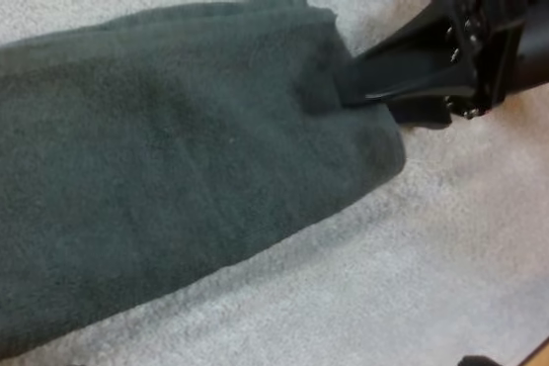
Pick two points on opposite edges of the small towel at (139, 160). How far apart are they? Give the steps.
True size ≈ 14.9 cm
Endpoints: (109, 23), (169, 291)
Apparent size = sqrt((169 - 109)^2 + (291 - 23)^2) = 275 px
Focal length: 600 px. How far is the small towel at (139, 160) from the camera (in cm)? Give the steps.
Distance = focal length * true size / apparent size = 600 * 14.9 / 275 = 32.5 cm
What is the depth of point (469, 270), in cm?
43.2
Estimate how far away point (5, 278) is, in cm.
27.6
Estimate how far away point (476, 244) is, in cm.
43.9
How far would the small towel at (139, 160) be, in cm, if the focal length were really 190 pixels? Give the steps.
Distance = focal length * true size / apparent size = 190 * 14.9 / 275 = 10.3 cm
